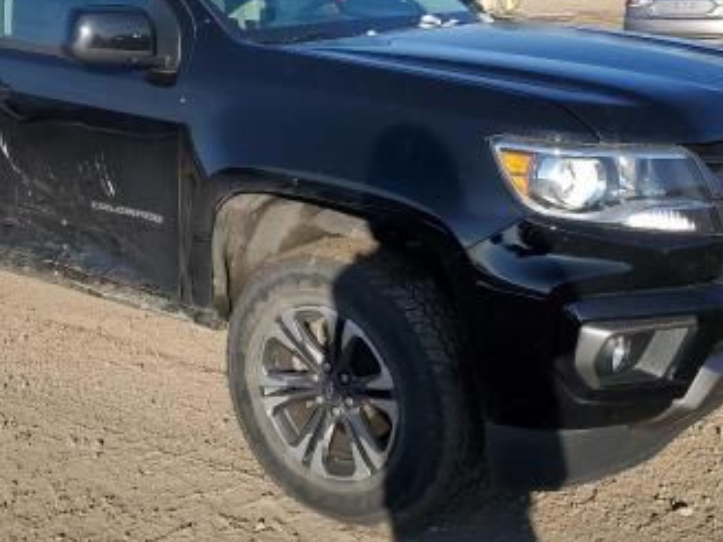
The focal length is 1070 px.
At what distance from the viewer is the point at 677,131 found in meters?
2.94

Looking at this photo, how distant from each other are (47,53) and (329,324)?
152cm

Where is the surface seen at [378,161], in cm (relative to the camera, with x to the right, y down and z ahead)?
(5, -31, 305)

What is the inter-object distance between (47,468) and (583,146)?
210cm

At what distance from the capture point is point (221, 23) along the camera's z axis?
137 inches

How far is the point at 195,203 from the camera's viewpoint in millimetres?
3452

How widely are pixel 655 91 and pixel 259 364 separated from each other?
1449 mm

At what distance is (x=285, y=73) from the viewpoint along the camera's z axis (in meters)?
3.26

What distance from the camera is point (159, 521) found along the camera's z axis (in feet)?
11.0

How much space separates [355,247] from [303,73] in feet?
1.83

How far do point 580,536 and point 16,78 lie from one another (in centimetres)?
248

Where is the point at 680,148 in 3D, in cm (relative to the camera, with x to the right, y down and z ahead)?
(84, -33, 293)

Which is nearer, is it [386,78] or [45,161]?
[386,78]

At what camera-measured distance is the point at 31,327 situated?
4.99 meters

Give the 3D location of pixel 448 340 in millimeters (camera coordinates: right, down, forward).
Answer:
(238, 190, 3048)

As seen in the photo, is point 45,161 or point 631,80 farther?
point 45,161

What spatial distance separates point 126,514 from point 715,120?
6.93ft

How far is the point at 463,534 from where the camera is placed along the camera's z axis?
11.1 ft

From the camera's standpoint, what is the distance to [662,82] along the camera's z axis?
3175 mm

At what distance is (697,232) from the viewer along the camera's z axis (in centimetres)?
293
